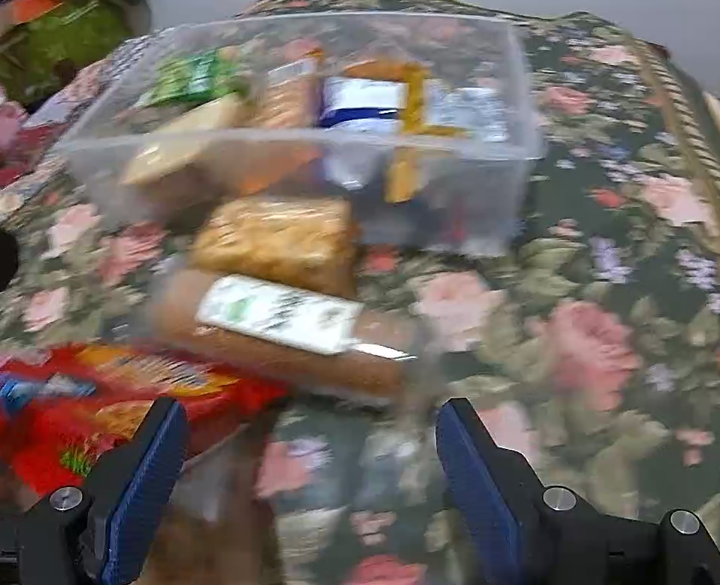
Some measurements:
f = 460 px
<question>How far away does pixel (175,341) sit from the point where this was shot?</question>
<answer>about 0.182 m</answer>
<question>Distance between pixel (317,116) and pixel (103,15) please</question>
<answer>about 1.659 m</answer>
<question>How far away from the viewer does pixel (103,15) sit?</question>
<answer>about 1.280 m</answer>
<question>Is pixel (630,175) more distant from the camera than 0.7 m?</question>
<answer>no</answer>
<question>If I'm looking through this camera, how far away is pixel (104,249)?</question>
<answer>about 0.268 m</answer>
